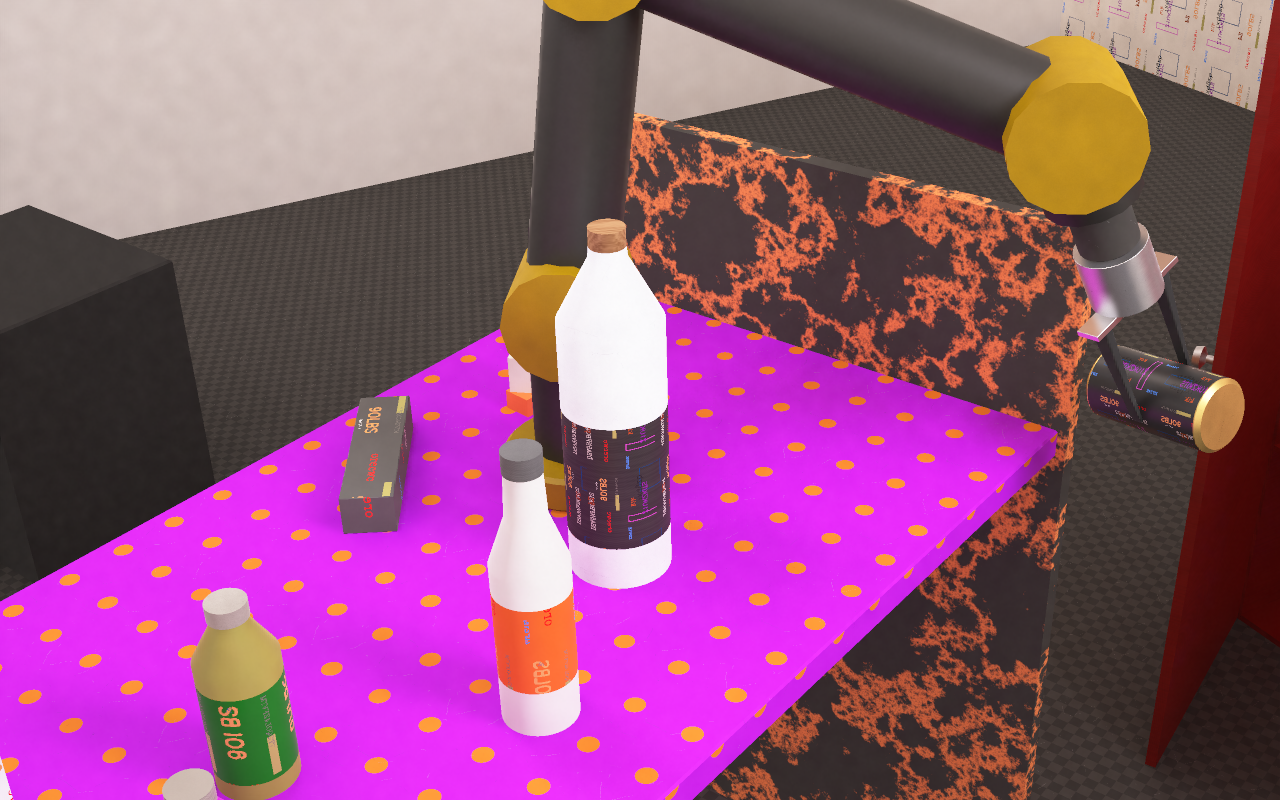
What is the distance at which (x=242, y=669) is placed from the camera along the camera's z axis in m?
1.078

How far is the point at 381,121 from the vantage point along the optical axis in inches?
156.00

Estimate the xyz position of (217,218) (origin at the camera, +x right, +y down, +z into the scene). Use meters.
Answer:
(-1.028, -0.442, 3.868)

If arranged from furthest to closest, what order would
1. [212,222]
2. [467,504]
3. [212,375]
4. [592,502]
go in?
[212,222], [212,375], [467,504], [592,502]

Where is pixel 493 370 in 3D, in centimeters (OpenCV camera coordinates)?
(-15.4, -3.1, 167.6)

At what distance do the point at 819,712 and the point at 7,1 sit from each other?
251.6cm

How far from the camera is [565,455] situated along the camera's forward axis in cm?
130.3

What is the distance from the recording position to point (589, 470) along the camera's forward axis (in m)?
1.283

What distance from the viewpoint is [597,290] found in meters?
1.220

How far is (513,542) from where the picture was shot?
1.107 meters

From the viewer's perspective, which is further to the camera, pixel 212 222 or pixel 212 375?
pixel 212 222

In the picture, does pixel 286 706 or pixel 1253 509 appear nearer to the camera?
pixel 286 706

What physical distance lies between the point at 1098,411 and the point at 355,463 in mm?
672

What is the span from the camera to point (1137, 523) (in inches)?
103.39

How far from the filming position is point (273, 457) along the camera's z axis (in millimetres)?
1536

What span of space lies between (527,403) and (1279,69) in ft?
2.813

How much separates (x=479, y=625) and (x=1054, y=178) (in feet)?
1.881
